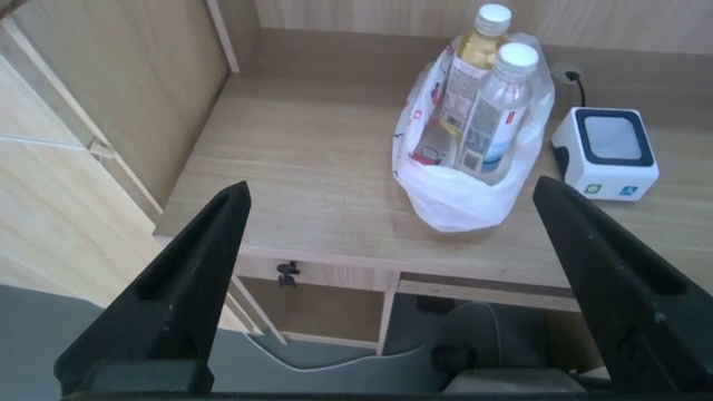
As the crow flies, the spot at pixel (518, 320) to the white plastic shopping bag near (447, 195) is 34.6 inches.
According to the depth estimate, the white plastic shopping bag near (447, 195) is 16.5 inches from the camera.
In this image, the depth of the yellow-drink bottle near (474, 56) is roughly 18.1 inches.
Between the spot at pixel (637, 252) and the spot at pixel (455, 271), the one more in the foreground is the spot at pixel (637, 252).
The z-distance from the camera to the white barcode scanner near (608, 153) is 18.5 inches.
